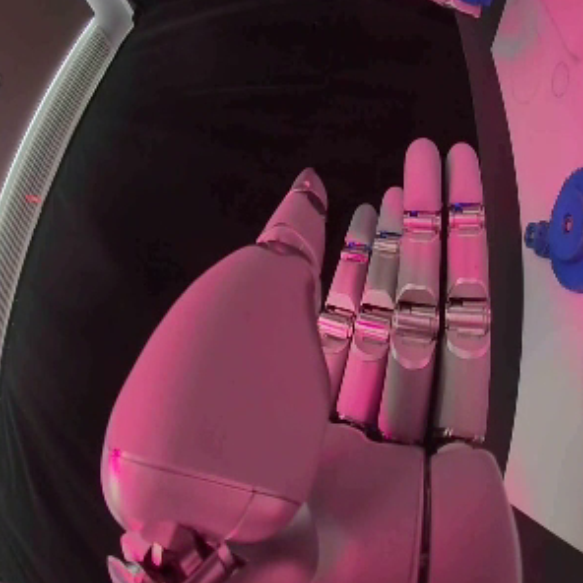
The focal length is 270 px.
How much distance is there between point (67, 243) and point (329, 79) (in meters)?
1.036

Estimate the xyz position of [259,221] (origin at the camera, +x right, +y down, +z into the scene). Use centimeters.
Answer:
(-7.7, -13.3, 62.4)

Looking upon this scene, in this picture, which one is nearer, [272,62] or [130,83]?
[272,62]

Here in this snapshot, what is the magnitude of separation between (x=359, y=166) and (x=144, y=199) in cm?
63.3

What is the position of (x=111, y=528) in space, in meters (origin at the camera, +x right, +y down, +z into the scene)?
(-0.490, 0.543, 0.539)

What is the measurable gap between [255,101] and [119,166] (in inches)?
21.30

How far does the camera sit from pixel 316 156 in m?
0.620

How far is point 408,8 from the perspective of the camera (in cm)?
65.3

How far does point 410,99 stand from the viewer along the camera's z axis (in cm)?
58.5

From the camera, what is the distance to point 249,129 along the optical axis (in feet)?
2.271

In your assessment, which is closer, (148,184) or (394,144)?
(394,144)

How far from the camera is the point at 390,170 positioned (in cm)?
56.5

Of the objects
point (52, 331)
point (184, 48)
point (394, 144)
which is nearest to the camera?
point (394, 144)

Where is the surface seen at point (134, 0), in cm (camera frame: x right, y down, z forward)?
(-96.9, -142.1, 107.7)

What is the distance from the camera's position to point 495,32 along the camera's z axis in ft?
0.697

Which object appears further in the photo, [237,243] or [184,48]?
[184,48]

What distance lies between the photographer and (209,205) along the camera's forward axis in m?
0.667

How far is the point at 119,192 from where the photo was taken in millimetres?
778

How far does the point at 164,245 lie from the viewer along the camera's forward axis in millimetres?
678

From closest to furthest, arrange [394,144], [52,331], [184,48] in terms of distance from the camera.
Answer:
[394,144] → [52,331] → [184,48]

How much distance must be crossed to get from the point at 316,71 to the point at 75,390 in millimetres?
1074

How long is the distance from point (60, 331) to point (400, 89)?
4.036 feet

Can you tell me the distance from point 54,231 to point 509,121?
1.388 m
